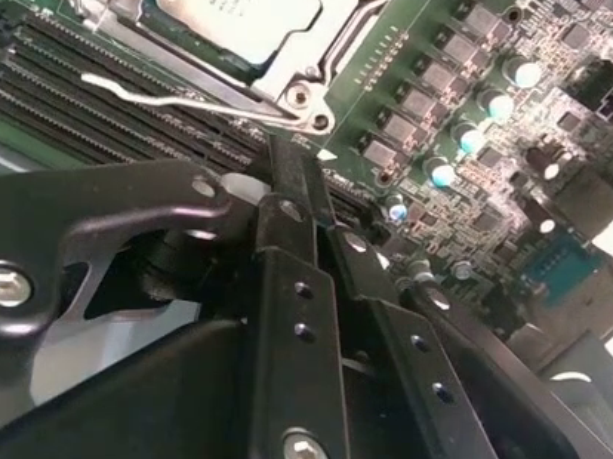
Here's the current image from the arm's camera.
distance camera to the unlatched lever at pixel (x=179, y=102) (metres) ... 0.19
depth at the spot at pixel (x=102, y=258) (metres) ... 0.09
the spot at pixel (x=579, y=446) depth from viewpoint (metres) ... 0.10
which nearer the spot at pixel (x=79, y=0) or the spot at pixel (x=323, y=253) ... spot at pixel (x=323, y=253)
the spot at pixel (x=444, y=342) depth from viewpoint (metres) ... 0.11
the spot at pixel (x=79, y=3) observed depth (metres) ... 0.17
